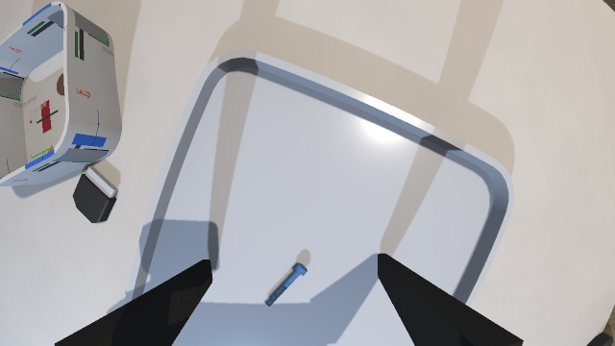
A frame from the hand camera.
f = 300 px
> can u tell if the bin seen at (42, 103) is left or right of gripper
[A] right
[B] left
[B]
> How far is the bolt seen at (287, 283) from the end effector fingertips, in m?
0.009 m.
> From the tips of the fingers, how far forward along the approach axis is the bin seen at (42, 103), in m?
0.006 m.
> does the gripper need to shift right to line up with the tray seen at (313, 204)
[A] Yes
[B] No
[A]
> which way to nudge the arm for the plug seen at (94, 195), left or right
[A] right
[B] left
[B]
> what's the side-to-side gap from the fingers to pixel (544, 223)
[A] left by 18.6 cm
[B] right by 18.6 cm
[B]
